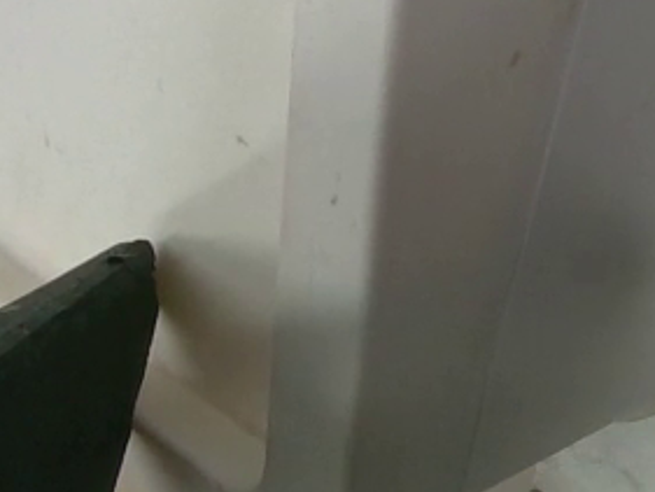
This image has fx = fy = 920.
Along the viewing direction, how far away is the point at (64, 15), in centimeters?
16.8 centimeters

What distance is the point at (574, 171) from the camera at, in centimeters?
11.8 centimeters

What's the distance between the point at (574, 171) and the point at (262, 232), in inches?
1.8 inches

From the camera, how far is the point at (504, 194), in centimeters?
10.9 centimeters

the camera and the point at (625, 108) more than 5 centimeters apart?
yes

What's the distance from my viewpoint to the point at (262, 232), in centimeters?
13.6 centimeters

